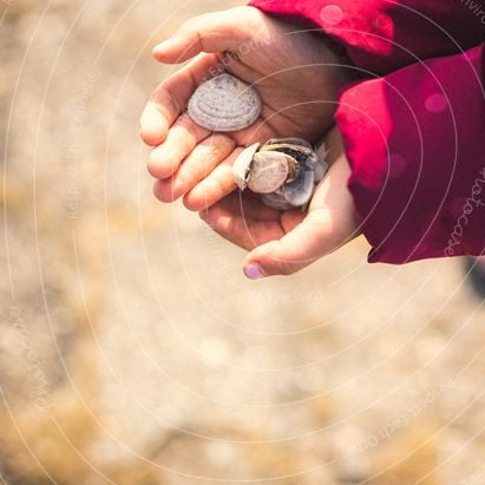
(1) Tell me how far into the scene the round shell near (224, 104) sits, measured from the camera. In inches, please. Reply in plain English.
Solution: From where the picture was taken, the round shell near (224, 104) is about 19.5 inches away.
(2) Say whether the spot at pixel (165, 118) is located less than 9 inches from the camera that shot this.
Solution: Nope
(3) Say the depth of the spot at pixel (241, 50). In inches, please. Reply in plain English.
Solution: The estimated depth of the spot at pixel (241, 50) from the camera is 19.4 inches.
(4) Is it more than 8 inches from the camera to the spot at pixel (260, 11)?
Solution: Yep
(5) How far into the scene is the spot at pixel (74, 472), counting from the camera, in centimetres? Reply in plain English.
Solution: Along the camera's viewing axis, the spot at pixel (74, 472) is 57.6 centimetres out.
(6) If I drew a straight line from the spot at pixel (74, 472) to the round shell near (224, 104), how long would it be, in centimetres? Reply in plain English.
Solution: The Euclidean distance from the spot at pixel (74, 472) to the round shell near (224, 104) measures 20.7 centimetres.
